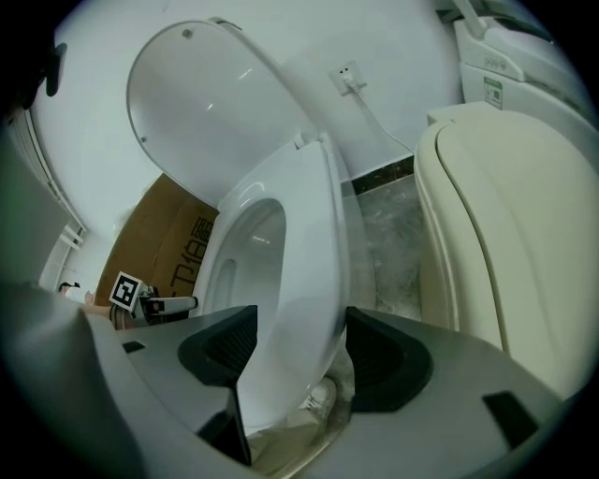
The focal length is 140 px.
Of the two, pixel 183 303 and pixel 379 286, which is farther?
pixel 379 286

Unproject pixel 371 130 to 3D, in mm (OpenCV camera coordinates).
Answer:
(244, -370, 382)

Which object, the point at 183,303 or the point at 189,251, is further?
the point at 189,251

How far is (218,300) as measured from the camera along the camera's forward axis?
288 millimetres

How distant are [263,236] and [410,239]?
471mm

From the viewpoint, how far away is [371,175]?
1.753ft

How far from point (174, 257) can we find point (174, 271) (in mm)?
42

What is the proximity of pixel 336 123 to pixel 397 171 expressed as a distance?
32.7cm

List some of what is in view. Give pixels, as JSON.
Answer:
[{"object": "wall", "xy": [393, 48]}]

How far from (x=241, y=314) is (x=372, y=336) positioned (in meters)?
0.07

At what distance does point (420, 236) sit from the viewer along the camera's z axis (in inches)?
15.33

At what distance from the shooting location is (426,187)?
9.6 cm

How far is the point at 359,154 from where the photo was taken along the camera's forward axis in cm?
46.5

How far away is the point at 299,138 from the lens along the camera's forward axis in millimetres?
216

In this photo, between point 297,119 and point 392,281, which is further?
point 392,281

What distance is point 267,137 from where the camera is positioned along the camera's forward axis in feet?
0.75

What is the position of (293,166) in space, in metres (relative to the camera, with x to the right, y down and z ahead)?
(-0.009, -0.114, 0.207)

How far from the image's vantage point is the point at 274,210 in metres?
0.29
